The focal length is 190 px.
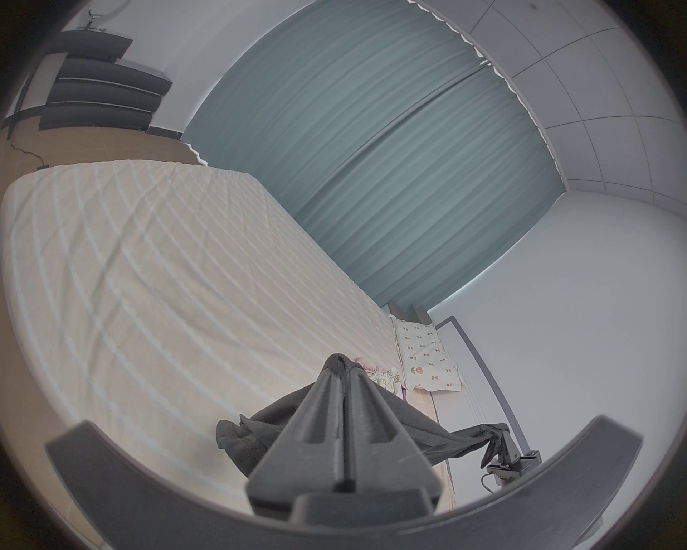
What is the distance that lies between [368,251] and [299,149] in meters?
1.104

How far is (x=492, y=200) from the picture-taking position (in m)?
1.381

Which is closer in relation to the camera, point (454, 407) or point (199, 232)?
point (199, 232)

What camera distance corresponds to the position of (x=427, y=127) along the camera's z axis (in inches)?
48.46

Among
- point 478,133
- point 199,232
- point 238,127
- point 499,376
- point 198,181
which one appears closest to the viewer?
point 199,232

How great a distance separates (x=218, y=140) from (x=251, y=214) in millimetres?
1403

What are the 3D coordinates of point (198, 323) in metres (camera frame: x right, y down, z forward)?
(-0.343, 0.116, 0.365)

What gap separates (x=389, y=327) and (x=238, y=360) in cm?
119.3

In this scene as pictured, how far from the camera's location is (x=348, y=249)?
1719 mm

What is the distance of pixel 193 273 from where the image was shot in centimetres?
43.1

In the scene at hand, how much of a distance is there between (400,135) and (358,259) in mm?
1171

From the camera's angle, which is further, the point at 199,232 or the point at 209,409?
the point at 199,232

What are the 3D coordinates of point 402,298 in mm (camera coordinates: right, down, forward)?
(617, 247, 1885)

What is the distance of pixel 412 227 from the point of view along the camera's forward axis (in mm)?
1580

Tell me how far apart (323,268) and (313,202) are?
28.94 inches

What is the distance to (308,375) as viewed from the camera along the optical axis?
53.2cm

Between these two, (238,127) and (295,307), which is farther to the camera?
(238,127)

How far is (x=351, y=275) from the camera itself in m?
1.818

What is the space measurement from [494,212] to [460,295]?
2.903 ft

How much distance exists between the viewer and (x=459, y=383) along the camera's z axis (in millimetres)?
986

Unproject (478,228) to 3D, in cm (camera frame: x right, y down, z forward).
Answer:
(129.9, -44.1, 150.3)

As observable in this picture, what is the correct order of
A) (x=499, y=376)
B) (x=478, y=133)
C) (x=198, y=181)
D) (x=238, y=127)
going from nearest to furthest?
(x=198, y=181) < (x=499, y=376) < (x=478, y=133) < (x=238, y=127)

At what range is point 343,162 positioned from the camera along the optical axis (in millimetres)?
1421
